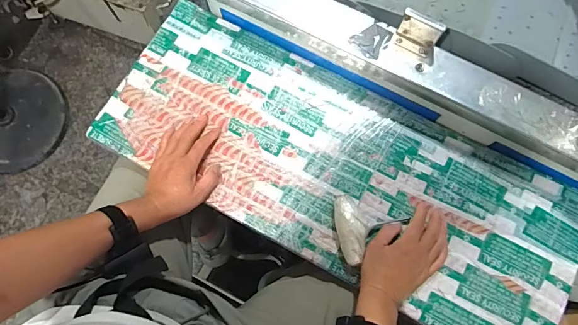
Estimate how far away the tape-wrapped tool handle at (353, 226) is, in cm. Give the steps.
Endpoints: (343, 195), (358, 265)
Physical size: about 11.7 cm
Size in pixels = sqrt((358 - 343)^2 + (265 - 195)^2) = 72 px
Focal length: about 370 px
Distance from the camera = focal length * physical size / size in pixels = 370 * 11.7 / 72 = 60.1 cm
